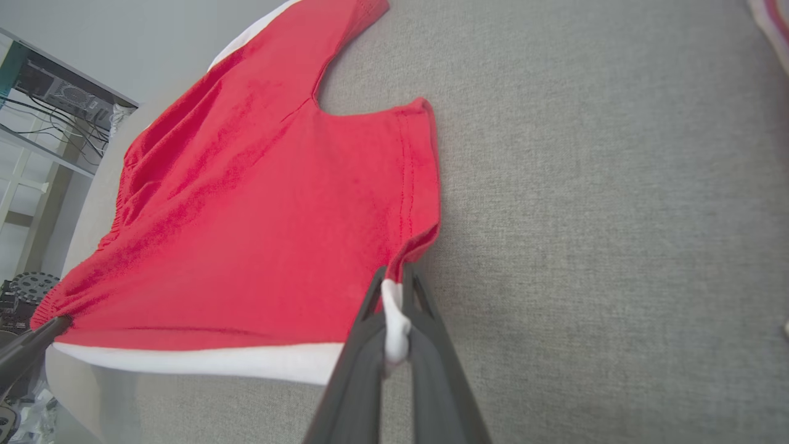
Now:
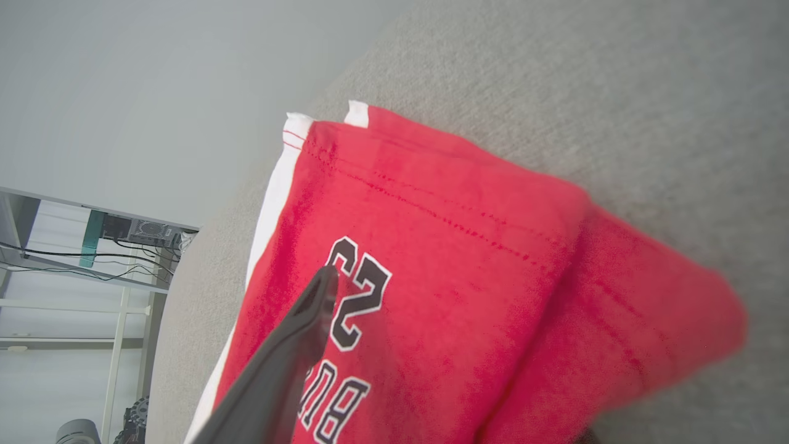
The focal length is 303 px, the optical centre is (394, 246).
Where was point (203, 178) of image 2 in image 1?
[160, 59]
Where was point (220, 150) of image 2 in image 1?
[187, 39]
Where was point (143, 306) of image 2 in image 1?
[40, 182]
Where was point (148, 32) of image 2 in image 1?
out of view
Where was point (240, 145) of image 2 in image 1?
[208, 41]
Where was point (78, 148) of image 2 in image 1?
out of view
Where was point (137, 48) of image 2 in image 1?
out of view
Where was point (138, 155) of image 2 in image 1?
[104, 16]
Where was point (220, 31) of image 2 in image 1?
out of view
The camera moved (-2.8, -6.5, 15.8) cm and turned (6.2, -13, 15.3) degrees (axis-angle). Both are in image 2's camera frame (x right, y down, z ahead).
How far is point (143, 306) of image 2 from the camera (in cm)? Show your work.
Same point in image 1: (40, 182)
Lens distortion: too large to triangulate
Depth ~ 184.7 cm
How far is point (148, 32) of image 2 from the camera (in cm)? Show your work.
Same point in image 1: out of view, so can't triangulate
Depth ~ 39.0 cm
